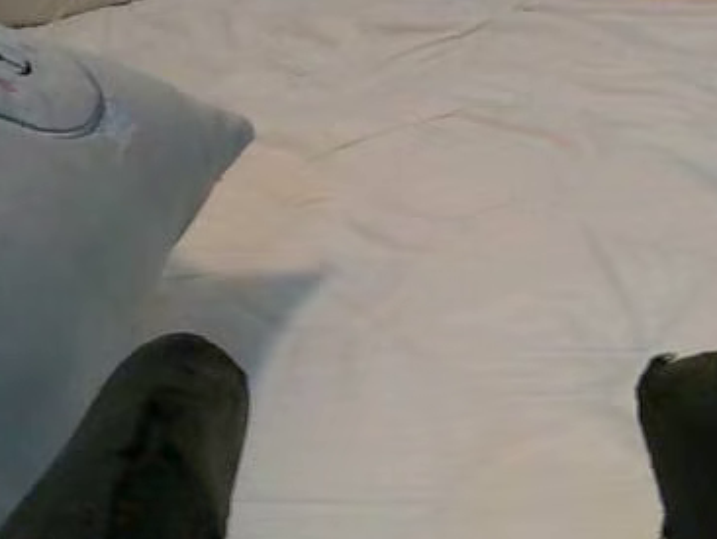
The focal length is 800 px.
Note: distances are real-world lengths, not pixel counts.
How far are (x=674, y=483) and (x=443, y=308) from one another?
286mm

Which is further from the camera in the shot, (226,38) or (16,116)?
(226,38)

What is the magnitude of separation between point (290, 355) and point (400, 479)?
0.104 metres

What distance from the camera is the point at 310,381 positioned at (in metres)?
0.360

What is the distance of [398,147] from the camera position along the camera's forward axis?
0.538 meters

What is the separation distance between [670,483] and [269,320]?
0.328 meters

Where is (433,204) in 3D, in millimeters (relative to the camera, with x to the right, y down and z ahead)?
(43, -36, 462)

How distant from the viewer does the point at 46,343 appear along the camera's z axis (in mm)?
245

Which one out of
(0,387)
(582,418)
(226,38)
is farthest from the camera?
(226,38)

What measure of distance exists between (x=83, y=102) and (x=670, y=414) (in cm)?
26.4

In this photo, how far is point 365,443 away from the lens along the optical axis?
0.316 m

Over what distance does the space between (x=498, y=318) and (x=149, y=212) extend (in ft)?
0.517

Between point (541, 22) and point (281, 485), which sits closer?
point (281, 485)

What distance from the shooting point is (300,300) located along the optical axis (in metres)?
0.418

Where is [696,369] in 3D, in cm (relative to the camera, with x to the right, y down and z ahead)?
(4.0, 1.2, 9.3)

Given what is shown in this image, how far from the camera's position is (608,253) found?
1.238ft

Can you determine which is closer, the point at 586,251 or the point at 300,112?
the point at 586,251

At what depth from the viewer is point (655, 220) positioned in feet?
1.275

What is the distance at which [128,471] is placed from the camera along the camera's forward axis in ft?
0.228

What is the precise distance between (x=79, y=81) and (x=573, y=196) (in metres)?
0.252

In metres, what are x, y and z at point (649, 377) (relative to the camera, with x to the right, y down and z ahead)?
(0.037, 0.014, 0.100)

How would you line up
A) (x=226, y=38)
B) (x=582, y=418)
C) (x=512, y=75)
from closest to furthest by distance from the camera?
(x=582, y=418) → (x=512, y=75) → (x=226, y=38)

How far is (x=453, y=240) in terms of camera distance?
1.400 ft
